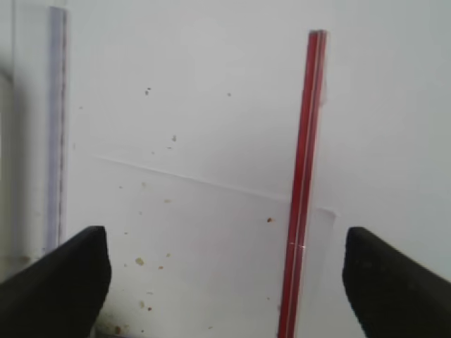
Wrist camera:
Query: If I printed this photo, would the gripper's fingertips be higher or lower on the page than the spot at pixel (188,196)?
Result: The gripper's fingertips are lower in the photo.
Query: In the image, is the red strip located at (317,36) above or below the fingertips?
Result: In the image, the red strip located at (317,36) is above the fingertips.
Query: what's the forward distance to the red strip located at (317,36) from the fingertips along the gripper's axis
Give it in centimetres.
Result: Approximately 12 centimetres.
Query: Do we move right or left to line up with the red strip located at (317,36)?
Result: That's right.
